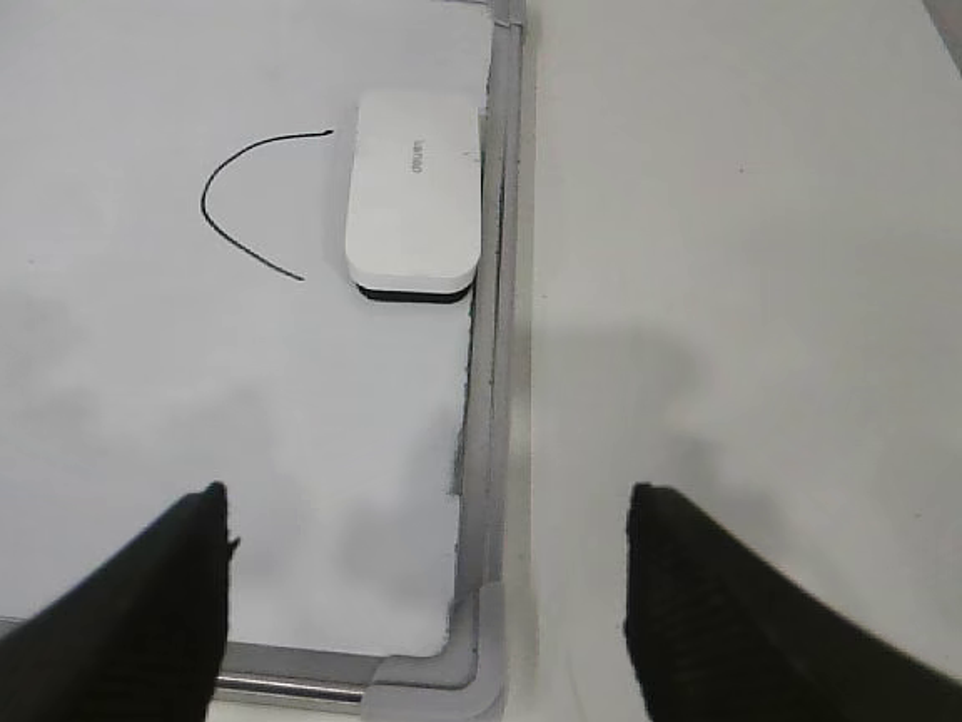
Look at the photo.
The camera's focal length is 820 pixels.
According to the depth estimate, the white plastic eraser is 0.375 metres from the camera.
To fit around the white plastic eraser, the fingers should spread 0.062 metres.
